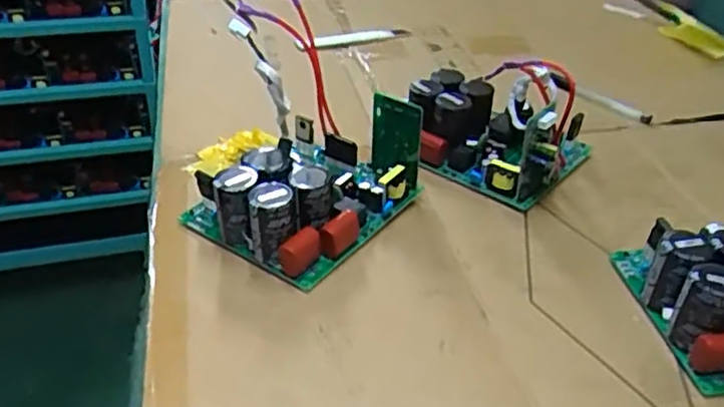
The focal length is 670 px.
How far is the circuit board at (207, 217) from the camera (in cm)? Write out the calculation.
Endpoints: (203, 237), (418, 107)
True size: about 17.6 cm
Size in the image = sqrt((418 - 203)^2 + (237 - 107)^2) = 251 px
Depth = focal length * true size / size in the image = 670 * 17.6 / 251 = 47.0 cm
